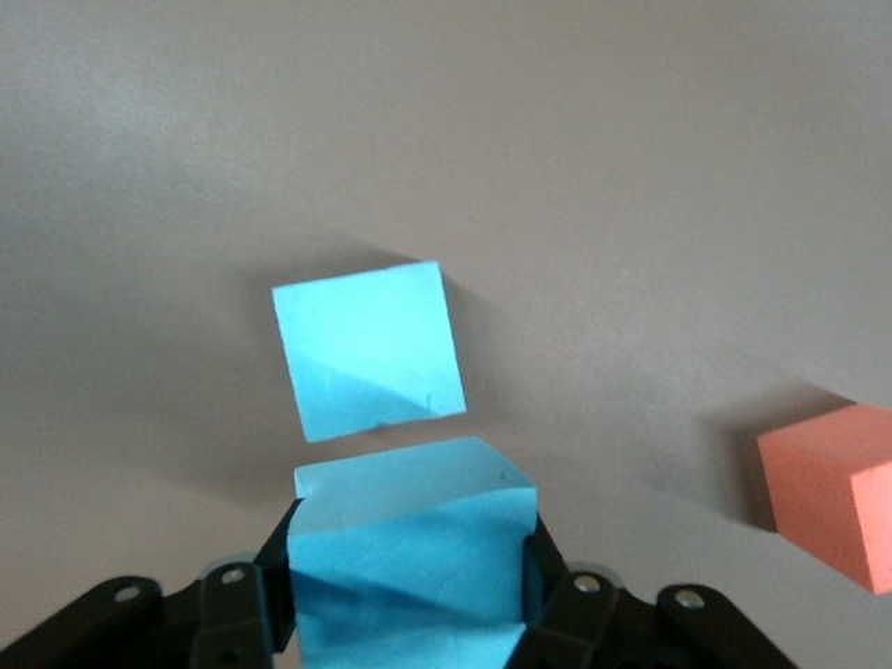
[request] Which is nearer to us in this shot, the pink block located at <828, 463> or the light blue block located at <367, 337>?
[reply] the light blue block
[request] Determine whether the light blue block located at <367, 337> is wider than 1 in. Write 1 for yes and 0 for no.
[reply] 1
